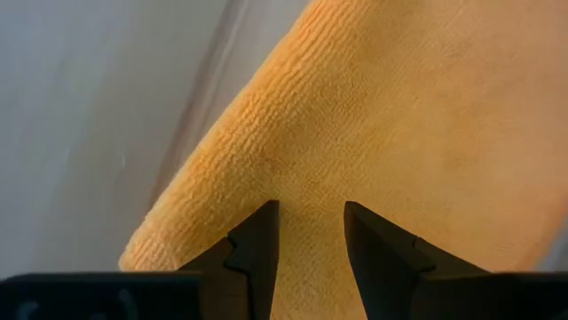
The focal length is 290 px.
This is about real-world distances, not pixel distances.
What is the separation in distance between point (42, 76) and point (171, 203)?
6.0 centimetres

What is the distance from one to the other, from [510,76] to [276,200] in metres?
0.115

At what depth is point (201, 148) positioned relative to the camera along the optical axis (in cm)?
10.2

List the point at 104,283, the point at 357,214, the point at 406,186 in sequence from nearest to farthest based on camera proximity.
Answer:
the point at 104,283 < the point at 357,214 < the point at 406,186

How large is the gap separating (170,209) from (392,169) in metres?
0.087

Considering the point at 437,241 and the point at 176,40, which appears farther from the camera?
the point at 437,241

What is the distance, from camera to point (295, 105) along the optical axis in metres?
0.104

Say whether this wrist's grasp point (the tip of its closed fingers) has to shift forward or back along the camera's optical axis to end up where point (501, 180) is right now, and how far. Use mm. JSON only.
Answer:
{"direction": "forward", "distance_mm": 21}

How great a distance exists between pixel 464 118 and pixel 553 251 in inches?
3.37

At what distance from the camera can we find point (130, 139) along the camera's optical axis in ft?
0.336

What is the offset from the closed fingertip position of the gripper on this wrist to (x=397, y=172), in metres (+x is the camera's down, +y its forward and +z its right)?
(-0.015, 0.009, 0.036)

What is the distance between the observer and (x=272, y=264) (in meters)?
0.085

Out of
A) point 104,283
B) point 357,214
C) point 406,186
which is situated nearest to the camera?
point 104,283

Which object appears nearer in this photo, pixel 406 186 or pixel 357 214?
pixel 357 214

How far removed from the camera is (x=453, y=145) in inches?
4.85

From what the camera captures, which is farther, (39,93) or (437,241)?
(437,241)

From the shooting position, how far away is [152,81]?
101 millimetres

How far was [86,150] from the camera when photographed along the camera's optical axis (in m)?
0.100

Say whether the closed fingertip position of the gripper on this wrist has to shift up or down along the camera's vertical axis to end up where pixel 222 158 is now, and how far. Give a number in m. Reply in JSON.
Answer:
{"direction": "up", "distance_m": 0.020}

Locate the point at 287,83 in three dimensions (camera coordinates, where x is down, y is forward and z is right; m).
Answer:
(-0.028, 0.103, 0.000)

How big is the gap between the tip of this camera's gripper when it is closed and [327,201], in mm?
8

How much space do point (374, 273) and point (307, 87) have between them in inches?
2.56

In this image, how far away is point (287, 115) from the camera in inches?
4.10

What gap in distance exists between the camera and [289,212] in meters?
0.111

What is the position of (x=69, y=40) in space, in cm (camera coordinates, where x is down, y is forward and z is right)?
(-4.1, 9.5, -7.3)

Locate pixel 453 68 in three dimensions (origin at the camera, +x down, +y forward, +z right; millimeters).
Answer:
(-39, 118, 70)

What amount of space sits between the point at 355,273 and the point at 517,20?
0.127 m
